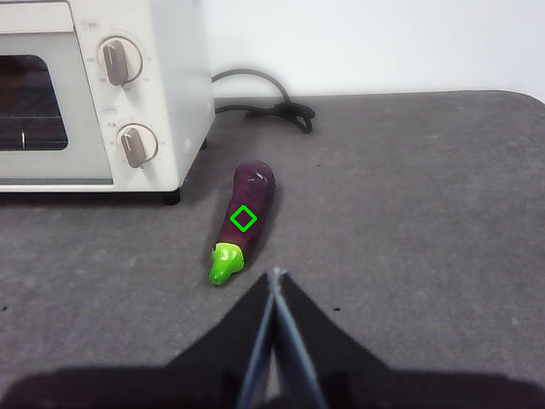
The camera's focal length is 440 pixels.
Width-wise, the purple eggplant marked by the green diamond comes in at 1.4 inches.
